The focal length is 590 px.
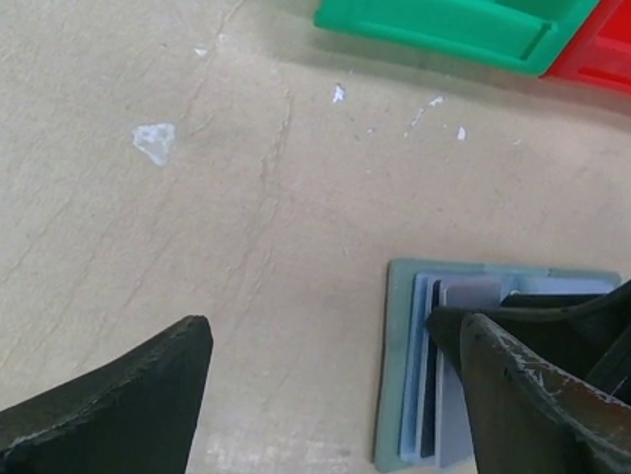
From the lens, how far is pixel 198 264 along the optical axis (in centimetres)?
25.1

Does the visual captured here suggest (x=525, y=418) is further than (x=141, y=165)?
No

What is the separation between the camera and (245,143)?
0.256 meters

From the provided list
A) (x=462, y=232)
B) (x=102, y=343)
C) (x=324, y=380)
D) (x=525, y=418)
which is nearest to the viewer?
(x=525, y=418)

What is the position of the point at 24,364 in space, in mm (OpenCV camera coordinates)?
(-108, 47, 228)

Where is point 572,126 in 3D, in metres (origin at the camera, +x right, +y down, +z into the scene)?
(0.149, -0.064, 0.328)

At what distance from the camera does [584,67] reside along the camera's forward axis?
282mm

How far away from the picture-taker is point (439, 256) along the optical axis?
297mm

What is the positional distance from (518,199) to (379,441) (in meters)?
0.147

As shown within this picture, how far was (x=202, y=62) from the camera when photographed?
0.248 m

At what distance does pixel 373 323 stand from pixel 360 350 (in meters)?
0.014

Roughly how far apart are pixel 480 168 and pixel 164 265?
166mm

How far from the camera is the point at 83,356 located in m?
0.235

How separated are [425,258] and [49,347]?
6.73 inches

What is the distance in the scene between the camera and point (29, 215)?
22.6 centimetres

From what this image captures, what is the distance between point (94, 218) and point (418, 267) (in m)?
0.149

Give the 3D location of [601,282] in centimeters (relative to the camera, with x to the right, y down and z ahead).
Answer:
(17.2, 2.7, 34.0)

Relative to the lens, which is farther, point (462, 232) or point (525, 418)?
point (462, 232)

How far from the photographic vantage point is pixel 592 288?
33.6 centimetres

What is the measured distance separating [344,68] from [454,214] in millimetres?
92

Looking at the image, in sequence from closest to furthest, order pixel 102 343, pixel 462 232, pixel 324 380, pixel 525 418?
1. pixel 525 418
2. pixel 102 343
3. pixel 324 380
4. pixel 462 232

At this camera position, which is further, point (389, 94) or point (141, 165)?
point (389, 94)

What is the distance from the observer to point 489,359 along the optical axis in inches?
4.52
